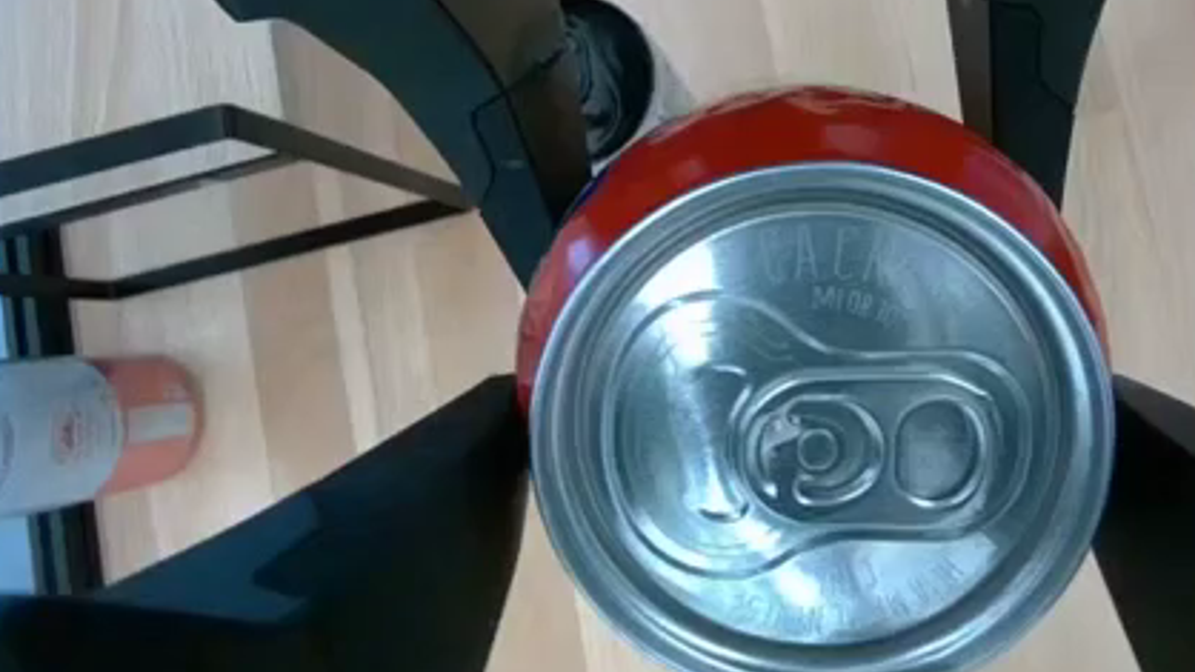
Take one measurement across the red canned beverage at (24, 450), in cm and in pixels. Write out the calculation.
Physical span: about 6.0 cm
Opposite edges: (11, 360), (33, 510)
Apparent span = sqrt((33 - 11)^2 + (510 - 360)^2) = 152 px
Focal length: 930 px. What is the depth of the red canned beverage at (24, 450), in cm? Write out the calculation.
Depth = focal length * physical span / apparent span = 930 * 6.0 / 152 = 36.7 cm
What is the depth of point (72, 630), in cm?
3.9
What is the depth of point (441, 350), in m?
0.442
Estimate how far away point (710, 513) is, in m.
0.088
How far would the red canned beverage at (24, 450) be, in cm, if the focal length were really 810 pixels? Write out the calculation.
Depth = focal length * physical span / apparent span = 810 * 6.0 / 152 = 32.0 cm
